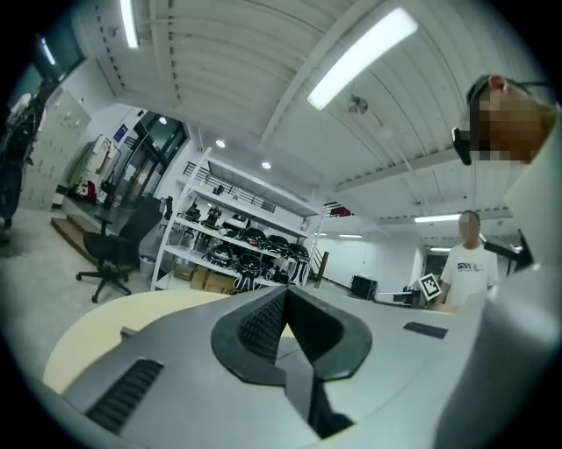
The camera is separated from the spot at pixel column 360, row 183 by 2.256 meters.
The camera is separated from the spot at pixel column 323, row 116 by 1.424 meters.
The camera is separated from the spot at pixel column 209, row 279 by 1.503 meters.
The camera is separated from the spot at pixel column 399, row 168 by 1.561 meters.
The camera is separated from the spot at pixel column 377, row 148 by 1.543 meters.
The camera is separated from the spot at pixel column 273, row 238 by 1.892 meters.
